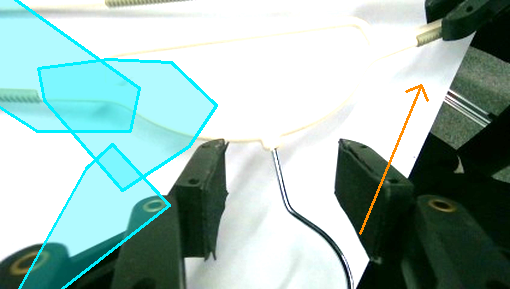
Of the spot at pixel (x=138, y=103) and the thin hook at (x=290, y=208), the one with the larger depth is the thin hook at (x=290, y=208).
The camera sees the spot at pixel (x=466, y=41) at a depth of 21.9 centimetres.
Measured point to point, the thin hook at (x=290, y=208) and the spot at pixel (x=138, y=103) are 8.3 centimetres apart.
